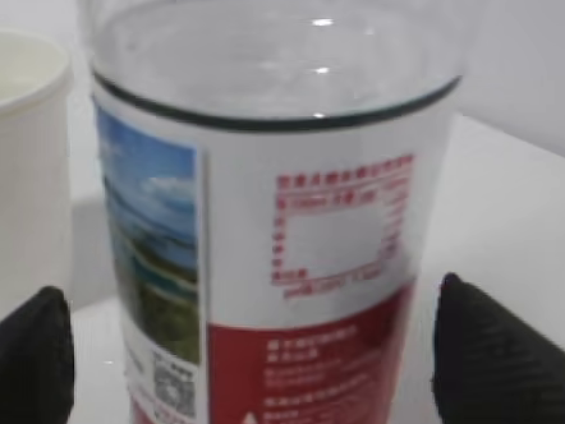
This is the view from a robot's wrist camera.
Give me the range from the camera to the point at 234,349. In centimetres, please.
~9.9 cm
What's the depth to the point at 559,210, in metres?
~0.294 m
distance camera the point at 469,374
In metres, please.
~0.106 m
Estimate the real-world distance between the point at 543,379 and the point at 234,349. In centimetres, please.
~4.4 cm
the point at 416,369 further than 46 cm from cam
No
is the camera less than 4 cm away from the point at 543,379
No
